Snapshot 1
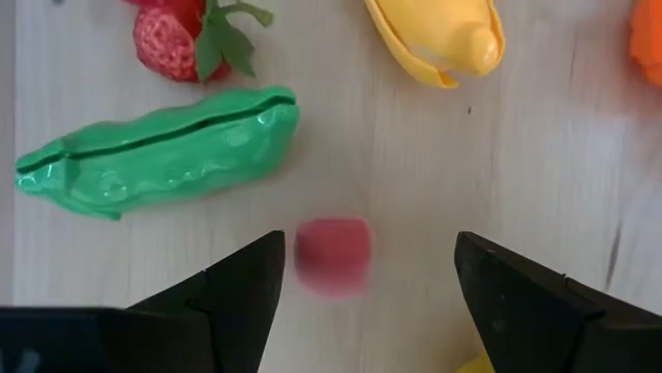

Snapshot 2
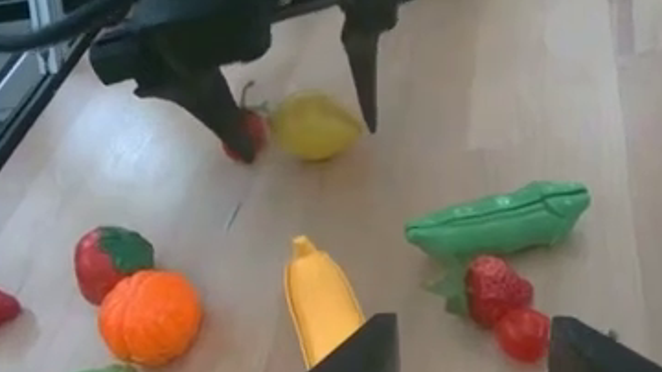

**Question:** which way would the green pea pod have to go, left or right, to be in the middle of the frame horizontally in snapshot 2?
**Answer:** Left.

